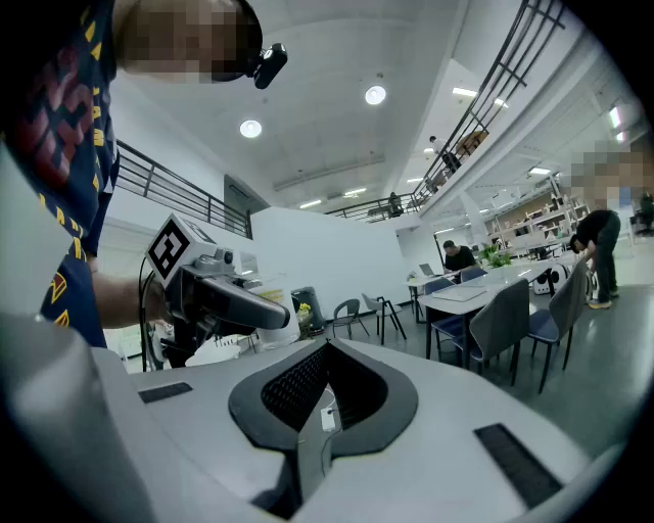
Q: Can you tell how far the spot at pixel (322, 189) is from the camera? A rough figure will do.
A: Approximately 7.8 m
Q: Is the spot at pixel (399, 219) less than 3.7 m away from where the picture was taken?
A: No
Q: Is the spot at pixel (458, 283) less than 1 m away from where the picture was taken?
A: No
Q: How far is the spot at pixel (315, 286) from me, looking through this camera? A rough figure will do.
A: Approximately 3.9 m
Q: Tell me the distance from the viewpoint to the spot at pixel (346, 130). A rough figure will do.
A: Approximately 4.6 m
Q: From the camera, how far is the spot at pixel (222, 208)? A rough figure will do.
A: Approximately 3.7 m
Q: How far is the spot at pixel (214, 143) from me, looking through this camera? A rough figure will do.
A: Approximately 2.9 m
